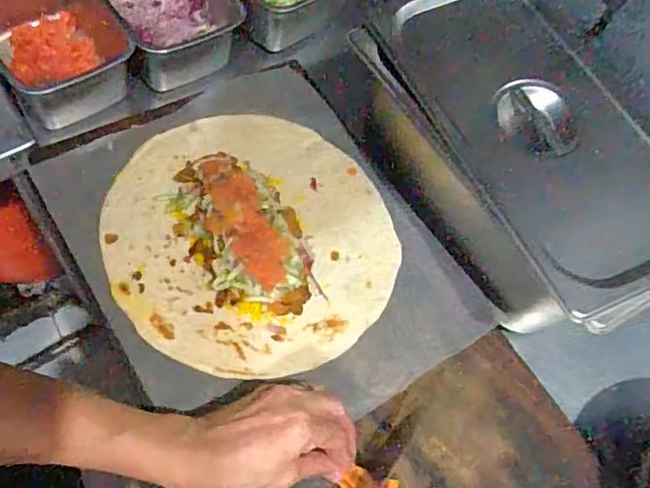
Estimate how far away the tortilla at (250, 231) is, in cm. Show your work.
Edges: (99, 246), (401, 246)
True size: about 26.9 cm
Apparent size = 401 - 99 = 302 px
Focal length: about 560 px
Depth = focal length * true size / apparent size = 560 * 26.9 / 302 = 49.9 cm
